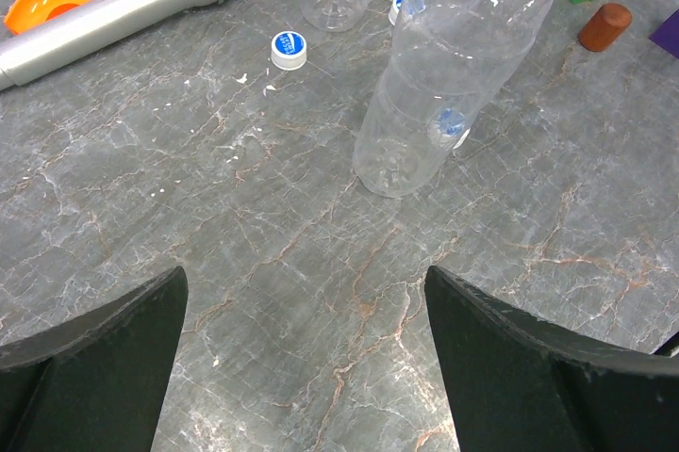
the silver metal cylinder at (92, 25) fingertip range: 302 mm
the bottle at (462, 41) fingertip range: 123 mm
